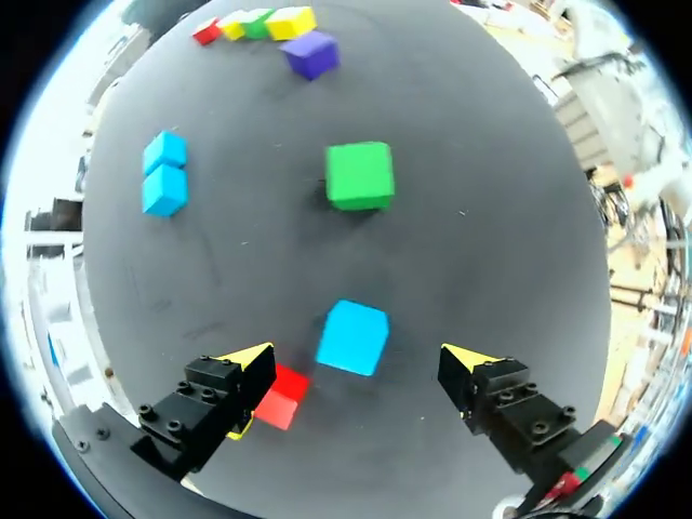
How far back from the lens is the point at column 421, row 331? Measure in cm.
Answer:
about 13.3cm
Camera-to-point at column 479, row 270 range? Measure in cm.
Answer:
about 12.8cm
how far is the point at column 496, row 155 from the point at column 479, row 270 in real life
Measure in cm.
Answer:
about 8.3cm
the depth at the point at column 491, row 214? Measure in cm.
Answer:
about 12.6cm
